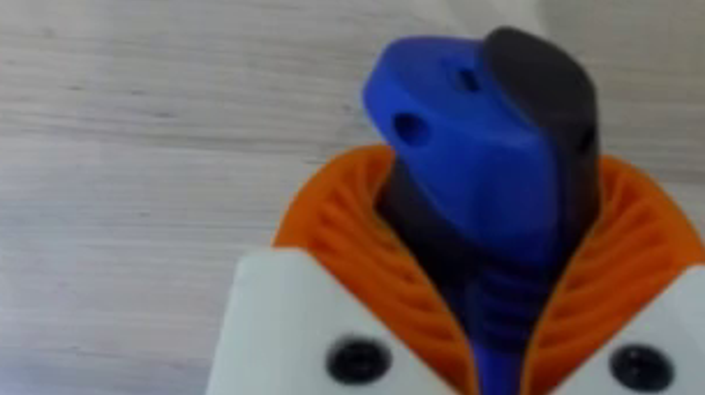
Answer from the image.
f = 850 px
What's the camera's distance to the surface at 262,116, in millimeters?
355 millimeters
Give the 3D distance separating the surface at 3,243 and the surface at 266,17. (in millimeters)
152 millimeters
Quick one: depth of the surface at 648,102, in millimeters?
325 millimeters
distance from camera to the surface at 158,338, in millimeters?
386 millimeters
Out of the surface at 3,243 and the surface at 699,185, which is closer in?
the surface at 699,185
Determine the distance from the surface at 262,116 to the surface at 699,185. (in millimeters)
181 millimeters
